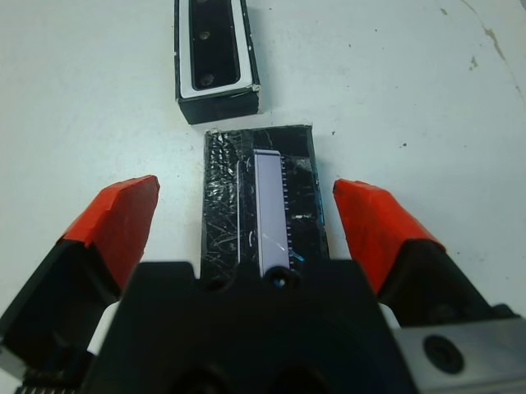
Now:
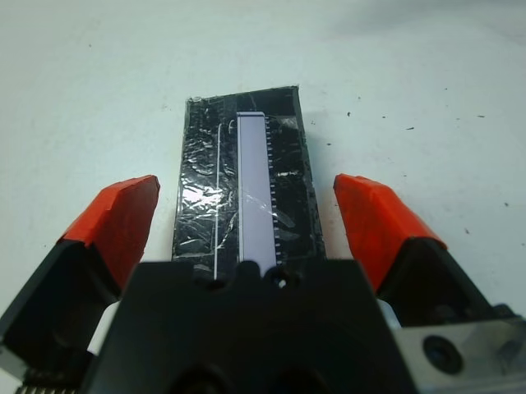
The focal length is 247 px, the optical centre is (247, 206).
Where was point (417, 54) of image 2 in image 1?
out of view
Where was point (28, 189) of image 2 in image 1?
[62, 52]
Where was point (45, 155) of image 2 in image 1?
[70, 31]
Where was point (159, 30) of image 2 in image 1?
out of view
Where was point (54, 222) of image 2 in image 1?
[86, 66]
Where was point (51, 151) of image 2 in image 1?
[74, 28]
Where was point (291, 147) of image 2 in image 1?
moved
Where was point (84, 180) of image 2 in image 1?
[102, 40]
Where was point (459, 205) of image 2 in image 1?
[335, 22]
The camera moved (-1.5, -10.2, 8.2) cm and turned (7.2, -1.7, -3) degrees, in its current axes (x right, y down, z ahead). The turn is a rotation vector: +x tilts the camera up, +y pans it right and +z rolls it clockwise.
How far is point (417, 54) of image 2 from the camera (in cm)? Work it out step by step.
In image 1: out of view, so can't triangulate
Depth by eye ≈ 14.0 cm
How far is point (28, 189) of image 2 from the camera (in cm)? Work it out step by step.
In image 1: (62, 52)
Lens distortion: small
Corrected for the turn = (62, 52) rotated by (-7.2, 1.7, 3) degrees = (92, 86)
Shift in y = 86 − 189 = -103 px
Pixels from centre = 86 − 206 = -120 px
Depth = (focal length × move down − pixels from centre × move ahead) / shift = (247 × (-10.2) − (-120) × 8.2) / (-103) = (-2519.4 − (-984)) / (-103) = -1535.4 / (-103) = 14.9 cm
